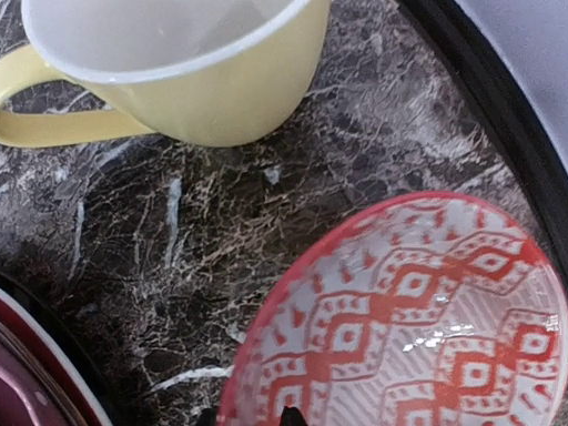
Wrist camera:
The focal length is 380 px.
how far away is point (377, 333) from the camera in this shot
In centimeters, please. 12.2
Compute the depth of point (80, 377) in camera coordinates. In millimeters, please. 130
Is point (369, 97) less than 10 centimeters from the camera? Nope.
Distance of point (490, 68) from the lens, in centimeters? 19.6
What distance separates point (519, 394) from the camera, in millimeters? 103
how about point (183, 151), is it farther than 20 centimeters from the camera Nope.
